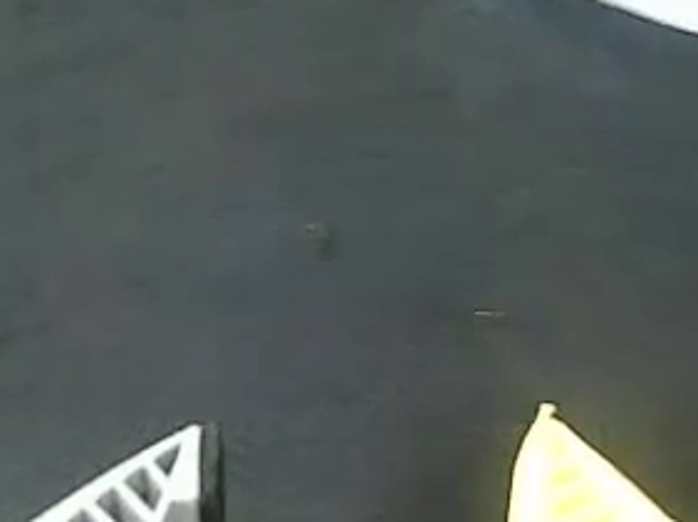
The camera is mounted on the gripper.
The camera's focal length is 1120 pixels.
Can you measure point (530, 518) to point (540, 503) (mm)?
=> About 2 mm.
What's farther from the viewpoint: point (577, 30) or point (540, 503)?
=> Point (577, 30).
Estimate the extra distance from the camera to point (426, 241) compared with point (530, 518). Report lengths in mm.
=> About 61 mm.
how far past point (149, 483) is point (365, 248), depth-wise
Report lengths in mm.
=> About 63 mm.
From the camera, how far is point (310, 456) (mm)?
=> About 168 mm.
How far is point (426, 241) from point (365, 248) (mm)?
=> About 10 mm.
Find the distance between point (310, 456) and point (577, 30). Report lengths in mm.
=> About 81 mm.
